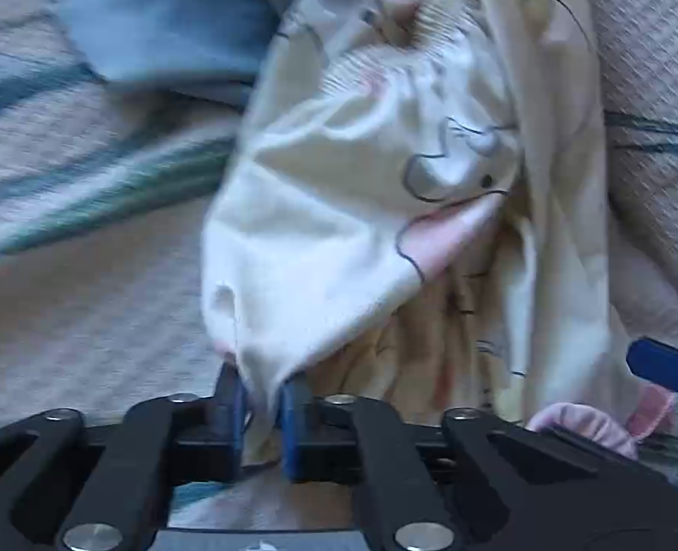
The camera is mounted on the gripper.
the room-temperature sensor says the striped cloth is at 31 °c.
Please tell me the depth of the spot at pixel (629, 253) as seen from the camera. (in meters) Round it. Answer: 0.30
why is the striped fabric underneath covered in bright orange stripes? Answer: the stripes on it are actually teal and green, not bright orange.
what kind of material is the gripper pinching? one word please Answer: fabric
Work out how far the spot at pixel (342, 333) is from the camera's viewpoint. (in meters) Round it. Answer: 0.15
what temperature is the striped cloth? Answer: 31 °c
Estimate depth: the cream garment at pixel (397, 190). (in meters) Round it. Answer: 0.19
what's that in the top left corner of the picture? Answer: it's a piece of plain blue cloth.
